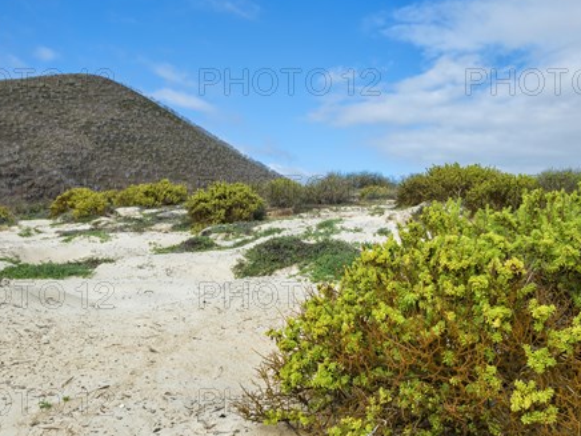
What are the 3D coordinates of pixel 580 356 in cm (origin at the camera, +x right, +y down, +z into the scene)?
(142, 68, 253)

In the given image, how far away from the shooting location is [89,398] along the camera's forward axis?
4414 mm

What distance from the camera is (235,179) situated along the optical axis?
145 ft

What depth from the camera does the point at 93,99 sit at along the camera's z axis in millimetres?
51176

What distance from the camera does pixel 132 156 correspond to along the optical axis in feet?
139

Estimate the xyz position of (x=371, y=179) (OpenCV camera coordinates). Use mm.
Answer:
(4367, -2085, 28835)

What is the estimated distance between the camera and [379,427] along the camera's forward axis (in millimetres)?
2648

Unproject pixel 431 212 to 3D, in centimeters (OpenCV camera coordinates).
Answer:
(94, -4, 354)

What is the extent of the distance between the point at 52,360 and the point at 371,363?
361 centimetres

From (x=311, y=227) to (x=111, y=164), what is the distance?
30.5m

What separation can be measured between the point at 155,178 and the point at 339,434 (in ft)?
127

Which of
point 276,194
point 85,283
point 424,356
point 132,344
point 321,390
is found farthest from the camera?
point 276,194

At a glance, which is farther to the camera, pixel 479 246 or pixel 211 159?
pixel 211 159

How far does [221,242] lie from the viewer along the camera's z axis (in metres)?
13.1

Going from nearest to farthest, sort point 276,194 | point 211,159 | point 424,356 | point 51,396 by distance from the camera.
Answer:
point 424,356 → point 51,396 → point 276,194 → point 211,159

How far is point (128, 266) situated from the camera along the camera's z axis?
10010 millimetres

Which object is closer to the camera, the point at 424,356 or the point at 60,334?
the point at 424,356

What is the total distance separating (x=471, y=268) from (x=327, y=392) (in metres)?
1.10

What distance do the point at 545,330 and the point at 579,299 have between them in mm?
327

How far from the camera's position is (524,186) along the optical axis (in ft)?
43.2

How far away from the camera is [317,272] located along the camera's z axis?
8.68 metres

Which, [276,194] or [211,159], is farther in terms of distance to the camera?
[211,159]

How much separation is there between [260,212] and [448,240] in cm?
1575
